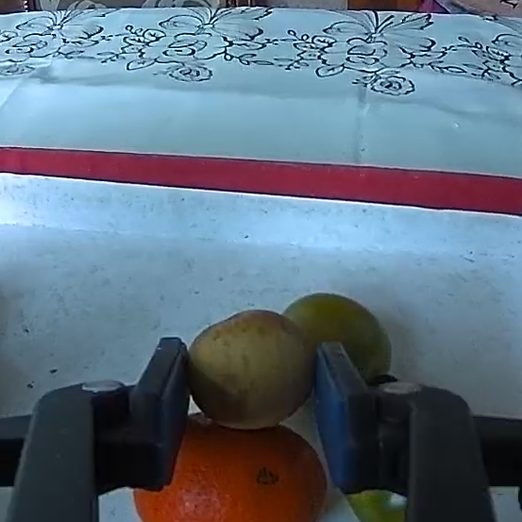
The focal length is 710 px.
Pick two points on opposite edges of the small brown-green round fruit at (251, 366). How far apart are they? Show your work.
Actual span ≈ 2.4 cm
Opposite edges: (251, 311), (251, 428)
Span in pixels = 428 - 311 = 117 px
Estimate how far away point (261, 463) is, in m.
0.142
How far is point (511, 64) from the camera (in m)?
0.434
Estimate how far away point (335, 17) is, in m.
0.514
